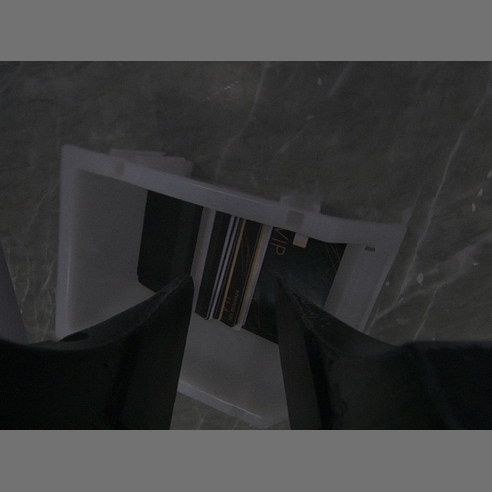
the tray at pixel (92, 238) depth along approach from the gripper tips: 37 millimetres
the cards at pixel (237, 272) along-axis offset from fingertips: 40 millimetres
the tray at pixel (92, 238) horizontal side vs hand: left
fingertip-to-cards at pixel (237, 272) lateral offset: 7 millimetres to the left
